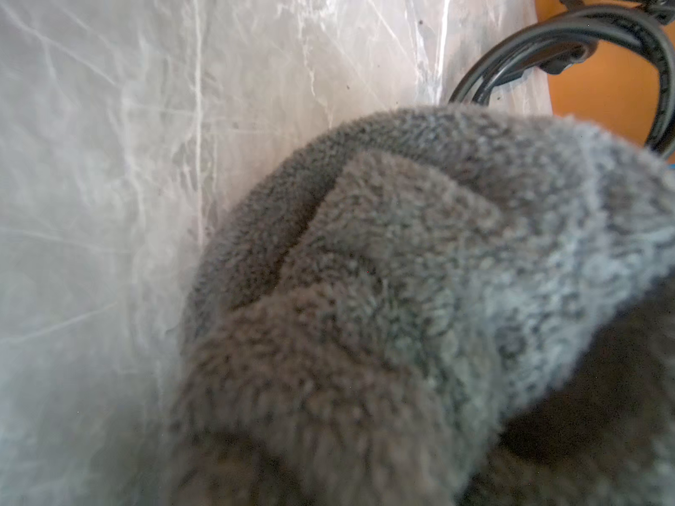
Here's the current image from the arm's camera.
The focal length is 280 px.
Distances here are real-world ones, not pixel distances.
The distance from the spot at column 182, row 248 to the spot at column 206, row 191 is 17 mm.
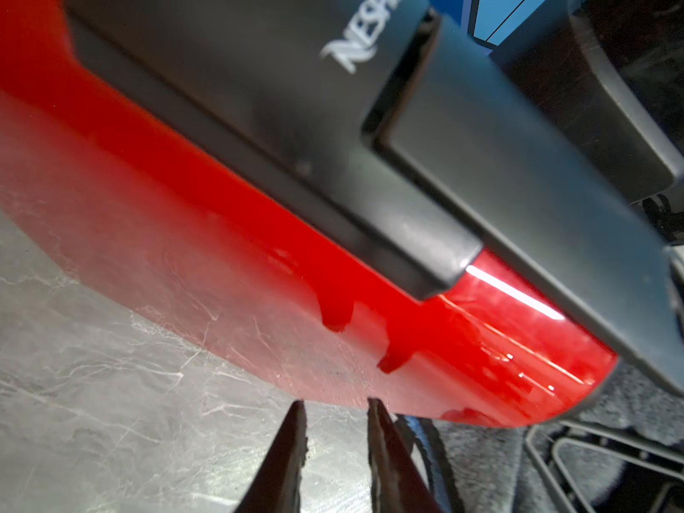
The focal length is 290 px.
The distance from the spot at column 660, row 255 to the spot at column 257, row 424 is 221 mm.
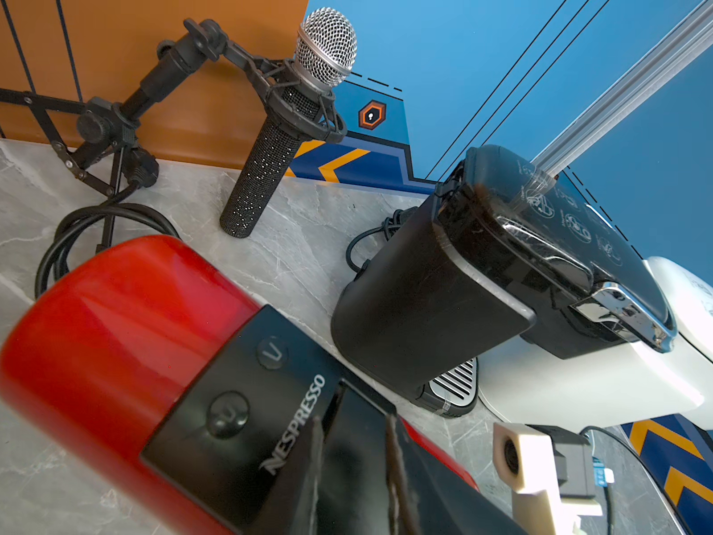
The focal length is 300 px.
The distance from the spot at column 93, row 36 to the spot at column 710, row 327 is 593 mm.
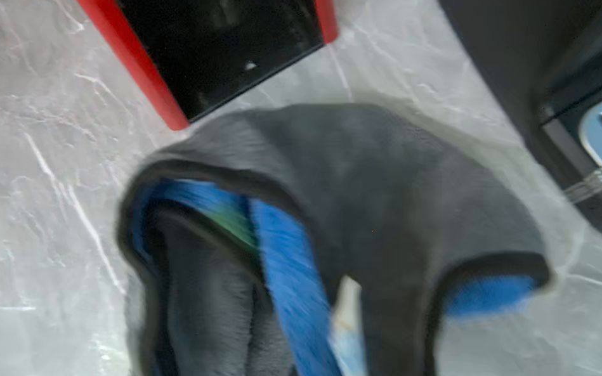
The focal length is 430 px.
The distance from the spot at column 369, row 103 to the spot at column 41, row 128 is 187 mm.
